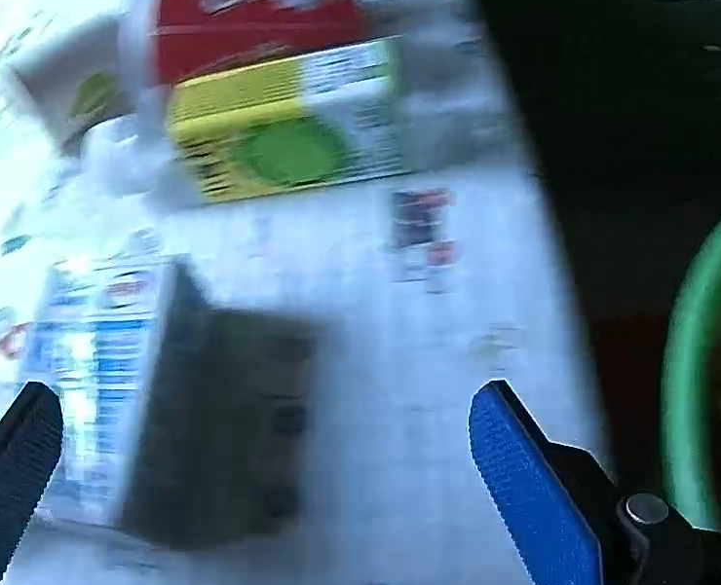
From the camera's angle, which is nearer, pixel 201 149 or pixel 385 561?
pixel 385 561

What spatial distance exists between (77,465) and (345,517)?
0.092 metres

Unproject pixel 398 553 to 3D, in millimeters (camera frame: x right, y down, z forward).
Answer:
(15, 87, 188)

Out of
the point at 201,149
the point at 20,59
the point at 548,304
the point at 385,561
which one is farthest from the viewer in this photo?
the point at 20,59

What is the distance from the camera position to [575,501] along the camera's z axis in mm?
83

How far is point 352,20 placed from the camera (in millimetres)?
269

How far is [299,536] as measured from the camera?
19.6 cm

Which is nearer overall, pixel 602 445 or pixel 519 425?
pixel 519 425

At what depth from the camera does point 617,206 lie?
113.7cm

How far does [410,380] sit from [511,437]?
0.119 metres

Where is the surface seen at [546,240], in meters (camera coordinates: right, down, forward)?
(0.078, -0.020, 0.243)

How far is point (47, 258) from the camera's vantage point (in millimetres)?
289

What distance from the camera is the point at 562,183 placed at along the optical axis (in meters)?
1.080

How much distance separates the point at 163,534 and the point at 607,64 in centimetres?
90.0

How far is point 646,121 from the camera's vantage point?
935 millimetres

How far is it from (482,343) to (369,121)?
0.332 ft

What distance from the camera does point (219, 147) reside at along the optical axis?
0.825 ft

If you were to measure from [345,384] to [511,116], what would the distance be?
0.520 ft

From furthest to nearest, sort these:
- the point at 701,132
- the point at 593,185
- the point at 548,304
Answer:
1. the point at 593,185
2. the point at 701,132
3. the point at 548,304

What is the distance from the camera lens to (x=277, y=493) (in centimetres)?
20.6

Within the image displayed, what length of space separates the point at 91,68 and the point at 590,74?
2.580 ft

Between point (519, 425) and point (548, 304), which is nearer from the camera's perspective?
point (519, 425)

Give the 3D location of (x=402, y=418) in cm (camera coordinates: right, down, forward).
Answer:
(1.6, 4.5, 21.5)
